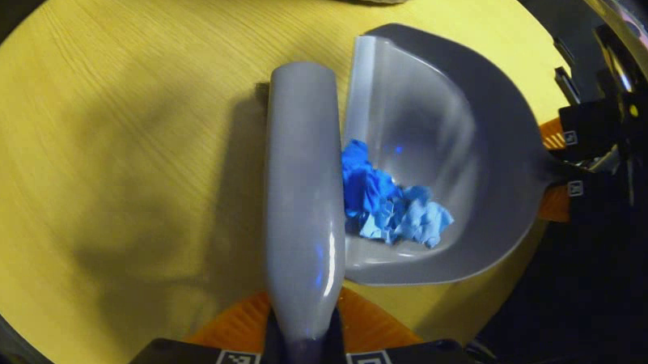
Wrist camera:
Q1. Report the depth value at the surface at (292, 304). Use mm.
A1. 96 millimeters

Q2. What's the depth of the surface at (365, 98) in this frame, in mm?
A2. 193 millimeters

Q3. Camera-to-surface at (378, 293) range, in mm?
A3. 194 millimeters

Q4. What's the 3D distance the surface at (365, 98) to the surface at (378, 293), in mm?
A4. 179 millimeters

